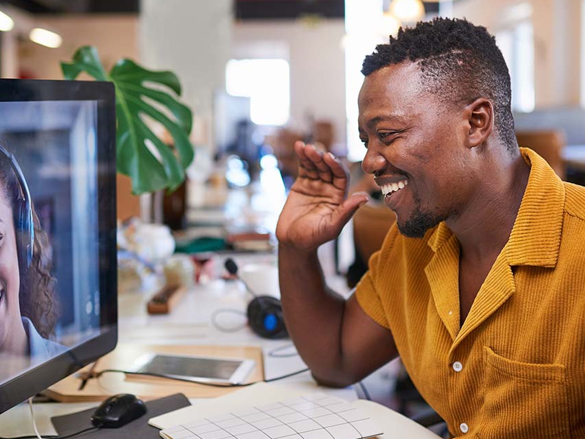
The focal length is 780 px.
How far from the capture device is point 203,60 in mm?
6241

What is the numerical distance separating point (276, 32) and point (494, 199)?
14.1 m

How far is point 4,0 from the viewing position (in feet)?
41.4

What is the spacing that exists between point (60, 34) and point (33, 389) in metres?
14.5

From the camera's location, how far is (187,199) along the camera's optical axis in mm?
3918

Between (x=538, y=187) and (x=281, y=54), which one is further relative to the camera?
(x=281, y=54)

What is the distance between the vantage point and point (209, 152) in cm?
601

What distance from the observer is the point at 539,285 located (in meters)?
1.12

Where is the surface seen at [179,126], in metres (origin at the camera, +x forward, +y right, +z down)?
(2.07, -0.30, -0.25)

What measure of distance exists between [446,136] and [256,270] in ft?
3.79

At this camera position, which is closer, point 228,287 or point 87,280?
point 87,280

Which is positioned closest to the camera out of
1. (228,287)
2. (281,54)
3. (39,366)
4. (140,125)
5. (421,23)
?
(39,366)

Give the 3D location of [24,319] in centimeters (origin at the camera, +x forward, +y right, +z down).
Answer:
(102, -35, 13)

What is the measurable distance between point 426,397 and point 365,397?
0.40m

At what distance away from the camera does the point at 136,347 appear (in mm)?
1734

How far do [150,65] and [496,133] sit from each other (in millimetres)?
5350

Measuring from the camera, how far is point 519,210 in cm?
117

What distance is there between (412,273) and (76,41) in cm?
1406

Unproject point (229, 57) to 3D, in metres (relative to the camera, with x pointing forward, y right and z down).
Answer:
(6.25, -0.51, -1.30)

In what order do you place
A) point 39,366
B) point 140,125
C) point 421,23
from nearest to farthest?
point 39,366 → point 421,23 → point 140,125

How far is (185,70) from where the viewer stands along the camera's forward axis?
6.27 meters

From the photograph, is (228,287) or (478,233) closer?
(478,233)

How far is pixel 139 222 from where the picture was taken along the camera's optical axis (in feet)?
7.76
